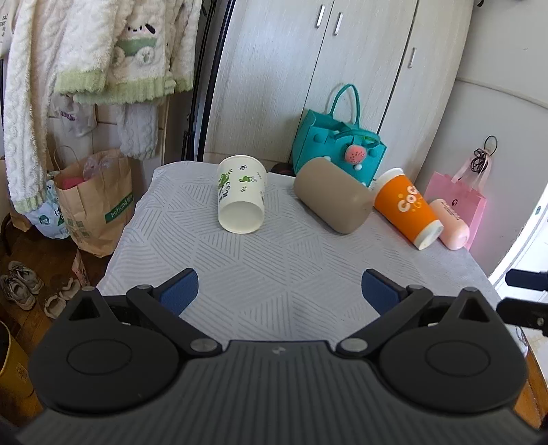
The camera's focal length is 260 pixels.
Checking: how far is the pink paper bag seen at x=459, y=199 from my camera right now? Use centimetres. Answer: 84.1 cm
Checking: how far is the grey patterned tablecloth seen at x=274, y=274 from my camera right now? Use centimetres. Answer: 26.6 cm
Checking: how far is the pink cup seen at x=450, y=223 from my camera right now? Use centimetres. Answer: 40.5 cm
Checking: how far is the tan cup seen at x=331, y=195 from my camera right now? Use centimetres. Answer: 34.1 cm
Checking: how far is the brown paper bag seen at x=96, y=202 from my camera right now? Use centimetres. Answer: 72.2 cm
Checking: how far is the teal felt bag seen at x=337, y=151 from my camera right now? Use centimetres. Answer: 80.5 cm
